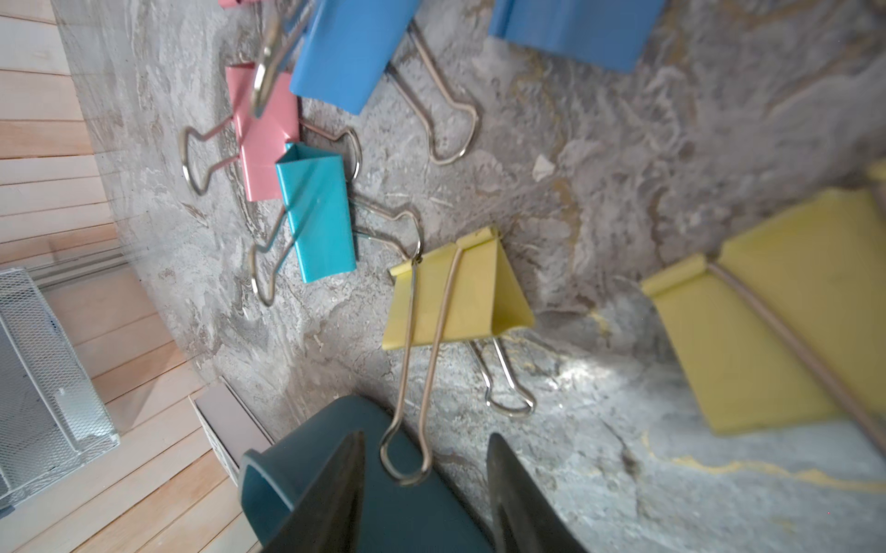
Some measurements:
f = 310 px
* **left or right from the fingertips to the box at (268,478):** Left
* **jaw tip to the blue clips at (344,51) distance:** 115 millimeters
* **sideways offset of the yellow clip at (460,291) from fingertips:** 10 millimeters to the right
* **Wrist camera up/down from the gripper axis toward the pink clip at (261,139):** Up
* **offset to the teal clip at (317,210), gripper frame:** 46 millimeters to the left, 52 millimeters up and 62 millimeters forward
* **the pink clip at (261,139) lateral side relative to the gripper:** Left
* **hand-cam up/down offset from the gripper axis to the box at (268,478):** 49 millimeters down
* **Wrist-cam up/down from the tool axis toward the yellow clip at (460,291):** Up
